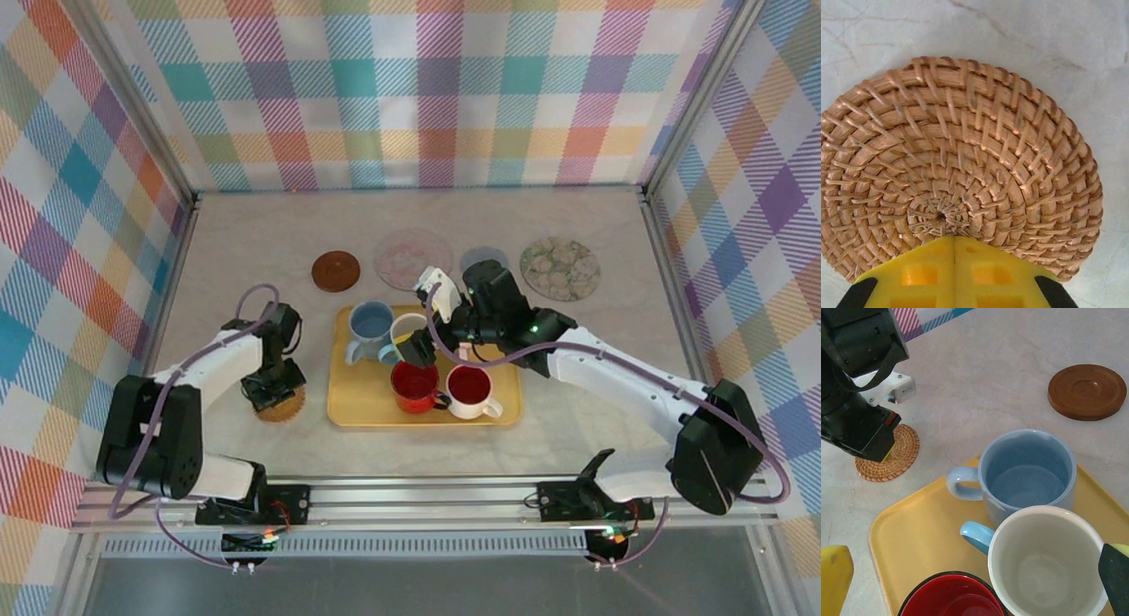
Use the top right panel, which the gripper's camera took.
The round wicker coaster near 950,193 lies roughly 0.9 inches from the fingertips.
